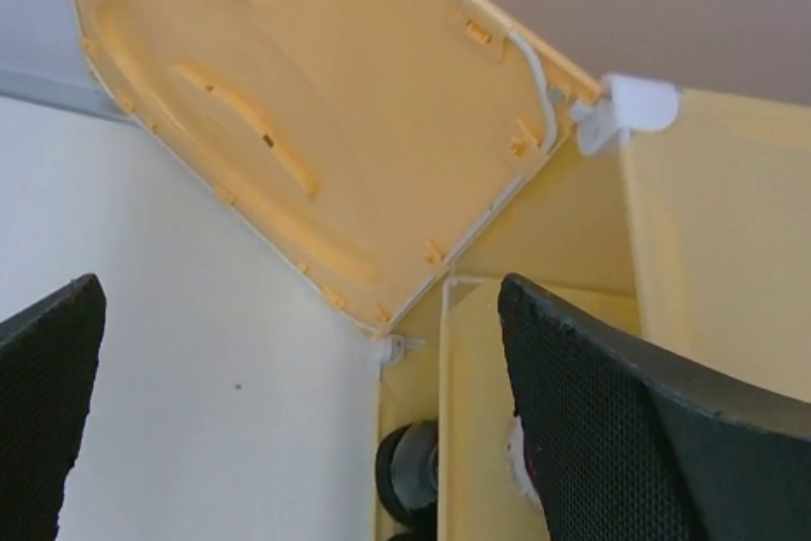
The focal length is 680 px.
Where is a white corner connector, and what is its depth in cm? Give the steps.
Position in the image: (635, 104)
Edges: (608, 74), (635, 133)
Span in pixels = √((635 - 608)² + (133 - 74)²) = 65 px
True span ≈ 2.3 cm
Depth = focal length × true span / span in pixels = 680 × 2.3 / 65 = 24.1 cm
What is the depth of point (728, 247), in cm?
20.6
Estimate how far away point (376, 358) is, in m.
0.534
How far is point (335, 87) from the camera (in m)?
0.350
